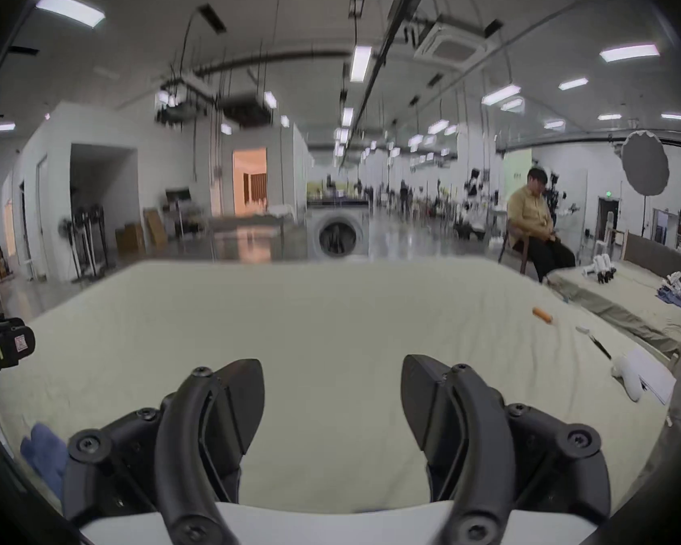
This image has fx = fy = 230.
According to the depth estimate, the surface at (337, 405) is 0.327 m from the camera.
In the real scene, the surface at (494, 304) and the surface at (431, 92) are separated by 9.502 m, point to point.
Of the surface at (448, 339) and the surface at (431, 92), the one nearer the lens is the surface at (448, 339).
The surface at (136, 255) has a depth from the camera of 3.319 m.
